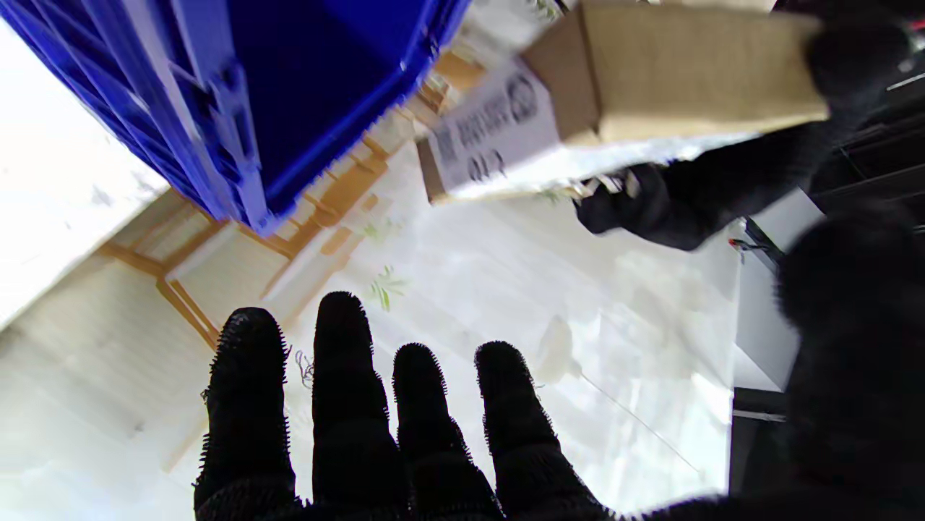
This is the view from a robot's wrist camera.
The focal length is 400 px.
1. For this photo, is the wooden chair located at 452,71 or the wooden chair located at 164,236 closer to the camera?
the wooden chair located at 164,236
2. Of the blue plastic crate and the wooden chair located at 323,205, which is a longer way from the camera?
the wooden chair
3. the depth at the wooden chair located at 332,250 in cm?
approx. 63.9 centimetres
